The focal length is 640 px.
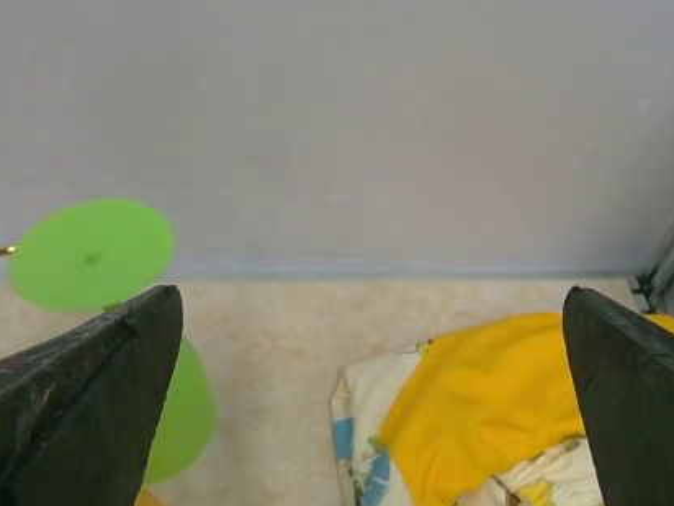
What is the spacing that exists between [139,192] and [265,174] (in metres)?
0.116

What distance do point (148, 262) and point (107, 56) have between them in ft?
0.808

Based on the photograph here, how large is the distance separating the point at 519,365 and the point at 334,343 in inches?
6.75

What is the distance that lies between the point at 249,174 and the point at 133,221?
0.834 feet

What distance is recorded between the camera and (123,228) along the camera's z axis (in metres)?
0.334

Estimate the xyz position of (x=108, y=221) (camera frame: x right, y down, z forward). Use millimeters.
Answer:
(-116, -16, 336)

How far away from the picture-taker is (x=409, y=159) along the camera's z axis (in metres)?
0.575

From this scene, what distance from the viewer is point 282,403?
1.858 ft

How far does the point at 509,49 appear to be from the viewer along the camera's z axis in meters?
0.494

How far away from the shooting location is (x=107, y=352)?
0.375 ft

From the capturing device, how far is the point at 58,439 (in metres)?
0.098

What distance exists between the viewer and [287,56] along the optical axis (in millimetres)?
495

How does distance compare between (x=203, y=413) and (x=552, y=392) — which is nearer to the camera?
(x=203, y=413)

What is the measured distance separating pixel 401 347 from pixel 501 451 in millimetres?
149

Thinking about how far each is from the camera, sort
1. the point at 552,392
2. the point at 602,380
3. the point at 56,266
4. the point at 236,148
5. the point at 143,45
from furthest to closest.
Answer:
the point at 236,148 > the point at 552,392 > the point at 143,45 > the point at 56,266 > the point at 602,380

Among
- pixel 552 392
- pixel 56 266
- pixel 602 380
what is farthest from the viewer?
pixel 552 392

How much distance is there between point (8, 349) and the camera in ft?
1.923

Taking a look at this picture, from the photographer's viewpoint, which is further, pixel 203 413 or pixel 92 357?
pixel 203 413

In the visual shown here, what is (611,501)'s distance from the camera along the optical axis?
12.0 centimetres

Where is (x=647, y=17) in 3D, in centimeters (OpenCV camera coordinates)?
(24.4, -18.5, 47.4)

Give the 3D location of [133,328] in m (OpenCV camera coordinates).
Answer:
(-0.038, 0.014, 0.126)

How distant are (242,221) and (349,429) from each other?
0.222 metres

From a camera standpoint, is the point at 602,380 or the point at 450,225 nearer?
the point at 602,380
